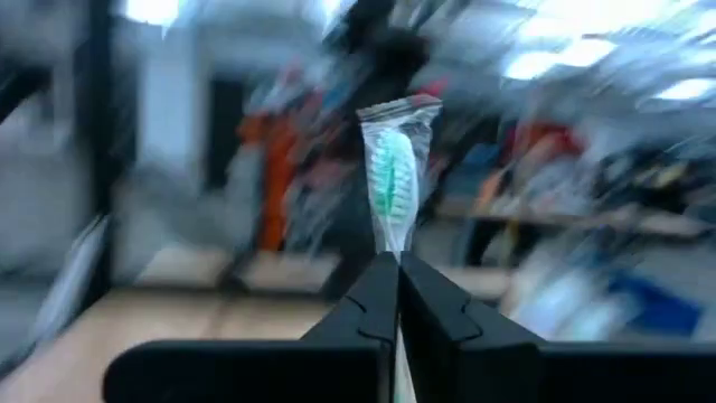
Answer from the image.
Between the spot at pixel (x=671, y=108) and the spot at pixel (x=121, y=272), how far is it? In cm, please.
362.9 cm.
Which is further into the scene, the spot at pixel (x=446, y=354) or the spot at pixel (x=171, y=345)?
The spot at pixel (x=446, y=354).
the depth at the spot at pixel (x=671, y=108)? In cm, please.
274.3 cm.
